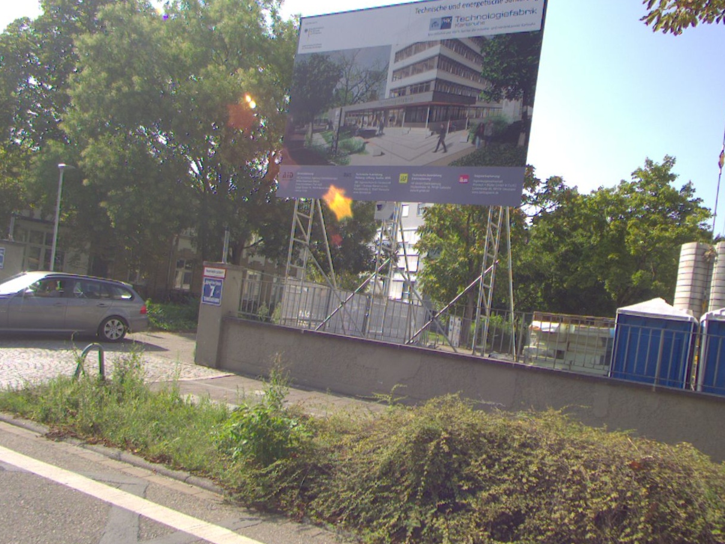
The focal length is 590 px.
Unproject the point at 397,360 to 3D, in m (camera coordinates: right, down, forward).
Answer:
(0.58, 1.42, 9.66)

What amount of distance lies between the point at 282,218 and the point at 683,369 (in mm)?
17885

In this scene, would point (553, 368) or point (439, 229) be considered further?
point (439, 229)

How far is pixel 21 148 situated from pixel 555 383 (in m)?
31.5

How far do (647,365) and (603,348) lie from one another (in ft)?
2.44

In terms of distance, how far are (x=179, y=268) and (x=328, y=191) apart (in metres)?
32.4

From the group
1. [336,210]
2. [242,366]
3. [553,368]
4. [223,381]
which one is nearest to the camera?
[553,368]

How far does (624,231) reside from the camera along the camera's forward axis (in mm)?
31046

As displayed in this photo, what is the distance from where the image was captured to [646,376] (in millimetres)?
8729

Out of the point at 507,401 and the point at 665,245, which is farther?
the point at 665,245

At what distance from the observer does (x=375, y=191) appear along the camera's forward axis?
35.9ft

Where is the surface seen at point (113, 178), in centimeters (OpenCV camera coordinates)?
(-875, -312, 2182)

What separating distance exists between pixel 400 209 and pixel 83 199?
18273mm

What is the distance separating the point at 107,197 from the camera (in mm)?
24397

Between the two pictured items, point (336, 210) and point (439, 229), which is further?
point (439, 229)

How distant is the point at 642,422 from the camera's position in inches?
301

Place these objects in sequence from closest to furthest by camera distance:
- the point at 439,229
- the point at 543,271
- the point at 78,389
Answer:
the point at 78,389, the point at 439,229, the point at 543,271

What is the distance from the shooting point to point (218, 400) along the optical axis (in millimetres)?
8444

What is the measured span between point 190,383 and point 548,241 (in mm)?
39466

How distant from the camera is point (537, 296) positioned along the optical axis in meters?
44.9

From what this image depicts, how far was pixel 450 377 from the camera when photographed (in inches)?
360

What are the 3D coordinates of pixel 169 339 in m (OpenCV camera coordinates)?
(-5.23, 1.81, 16.40)

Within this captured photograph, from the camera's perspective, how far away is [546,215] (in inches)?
1454
